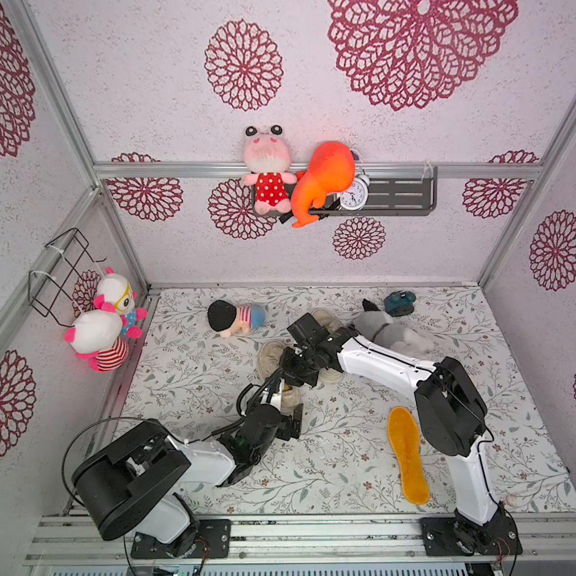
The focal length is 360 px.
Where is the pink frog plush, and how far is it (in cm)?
(267, 156), 83.8 cm
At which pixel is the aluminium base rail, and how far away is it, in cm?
(488, 537), 65.0 cm
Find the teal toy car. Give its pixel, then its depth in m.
(396, 303), 1.104 m
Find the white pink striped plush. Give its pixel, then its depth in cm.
(95, 337), 86.5 cm
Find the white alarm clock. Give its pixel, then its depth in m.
(353, 199), 0.919 m
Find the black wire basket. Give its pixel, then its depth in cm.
(53, 288), 77.1 cm
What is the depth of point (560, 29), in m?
0.739
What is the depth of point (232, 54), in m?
0.765
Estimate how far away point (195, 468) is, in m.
0.545
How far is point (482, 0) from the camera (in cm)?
70.4
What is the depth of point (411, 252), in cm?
119.2
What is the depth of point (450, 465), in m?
0.606
